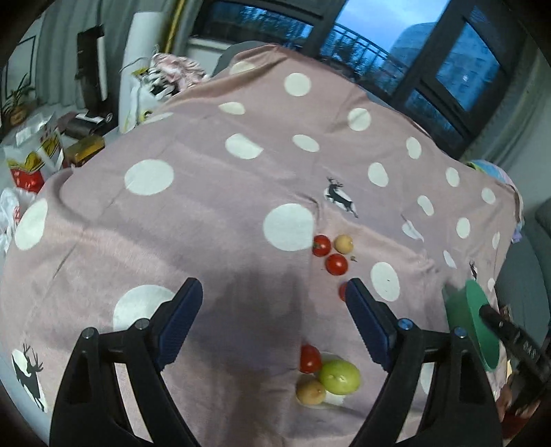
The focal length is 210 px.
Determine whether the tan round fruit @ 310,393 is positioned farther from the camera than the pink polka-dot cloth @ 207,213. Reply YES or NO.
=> NO.
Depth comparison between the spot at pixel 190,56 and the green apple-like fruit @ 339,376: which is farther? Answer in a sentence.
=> In terms of distance to the camera, between the spot at pixel 190,56 and the green apple-like fruit @ 339,376 the larger belongs to the spot at pixel 190,56.
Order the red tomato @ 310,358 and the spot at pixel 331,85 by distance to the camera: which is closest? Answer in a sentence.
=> Looking at the red tomato @ 310,358 and the spot at pixel 331,85, the camera sits closer to the red tomato @ 310,358.
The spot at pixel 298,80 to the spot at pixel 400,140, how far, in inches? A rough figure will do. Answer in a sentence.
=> Going straight from the spot at pixel 298,80 to the spot at pixel 400,140 covers 13 inches.
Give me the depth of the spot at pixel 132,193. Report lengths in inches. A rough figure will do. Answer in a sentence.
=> From the lens, the spot at pixel 132,193 is about 8 inches away.
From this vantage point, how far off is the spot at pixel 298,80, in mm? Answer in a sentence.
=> The distance from the camera to the spot at pixel 298,80 is 455 millimetres.
